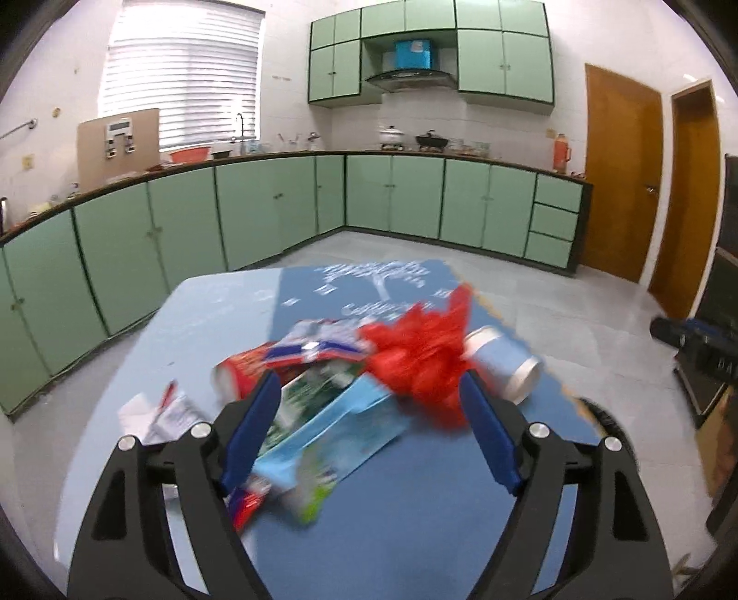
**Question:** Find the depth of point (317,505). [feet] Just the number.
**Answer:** 0.5

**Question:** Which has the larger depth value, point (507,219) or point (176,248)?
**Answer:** point (507,219)

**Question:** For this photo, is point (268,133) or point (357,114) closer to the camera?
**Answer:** point (268,133)

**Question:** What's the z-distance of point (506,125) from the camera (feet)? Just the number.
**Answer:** 6.6

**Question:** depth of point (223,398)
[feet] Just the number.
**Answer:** 0.8

